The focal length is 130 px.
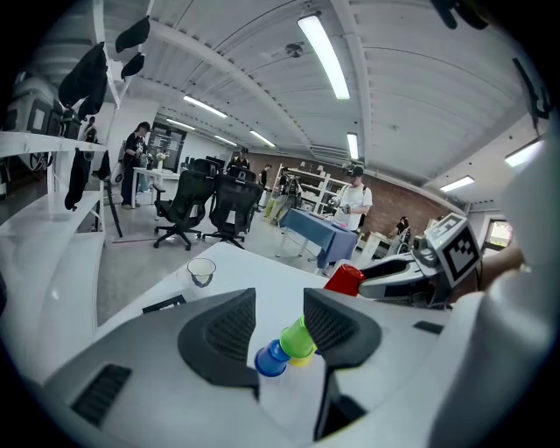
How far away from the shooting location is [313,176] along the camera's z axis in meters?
4.44

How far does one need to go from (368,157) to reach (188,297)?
456.5 cm

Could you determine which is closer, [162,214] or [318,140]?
[162,214]

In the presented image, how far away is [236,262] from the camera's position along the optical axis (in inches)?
21.20

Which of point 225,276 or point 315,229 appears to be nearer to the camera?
point 225,276

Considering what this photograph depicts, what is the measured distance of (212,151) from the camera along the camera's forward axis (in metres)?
5.08

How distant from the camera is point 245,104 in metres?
2.67

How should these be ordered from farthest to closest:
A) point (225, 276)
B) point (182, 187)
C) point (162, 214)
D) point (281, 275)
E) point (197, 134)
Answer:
point (197, 134) → point (162, 214) → point (182, 187) → point (281, 275) → point (225, 276)

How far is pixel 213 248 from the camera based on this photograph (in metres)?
0.57

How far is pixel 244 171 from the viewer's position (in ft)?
4.14

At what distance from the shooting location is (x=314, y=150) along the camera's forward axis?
4.26 metres

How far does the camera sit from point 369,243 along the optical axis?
361.2 centimetres

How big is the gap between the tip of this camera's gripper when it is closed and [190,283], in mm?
330

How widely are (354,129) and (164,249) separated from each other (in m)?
4.13

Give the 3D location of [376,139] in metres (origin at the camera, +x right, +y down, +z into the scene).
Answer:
(2.284, -1.969, 2.342)

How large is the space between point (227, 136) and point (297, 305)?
6.48 m

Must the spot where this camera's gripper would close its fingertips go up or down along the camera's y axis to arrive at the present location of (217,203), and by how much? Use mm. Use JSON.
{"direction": "up", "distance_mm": 294}

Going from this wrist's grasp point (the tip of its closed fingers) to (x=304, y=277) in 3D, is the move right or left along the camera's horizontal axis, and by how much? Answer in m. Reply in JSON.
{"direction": "right", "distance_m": 0.116}

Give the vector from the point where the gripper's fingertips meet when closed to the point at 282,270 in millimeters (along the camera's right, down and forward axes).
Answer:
(9, 163, 479)

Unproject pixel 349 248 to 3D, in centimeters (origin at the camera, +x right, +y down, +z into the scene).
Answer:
(90.2, 31.8, 154.4)

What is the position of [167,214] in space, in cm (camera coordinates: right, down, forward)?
(-120.3, -10.0, 118.7)

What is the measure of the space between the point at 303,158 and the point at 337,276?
549.3cm

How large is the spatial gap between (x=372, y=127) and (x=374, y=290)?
131.16 inches

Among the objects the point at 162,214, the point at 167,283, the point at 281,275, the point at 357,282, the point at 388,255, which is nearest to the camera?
the point at 357,282

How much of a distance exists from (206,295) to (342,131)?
3.91 meters

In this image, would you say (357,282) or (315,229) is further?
(315,229)

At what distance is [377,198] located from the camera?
12.333ft
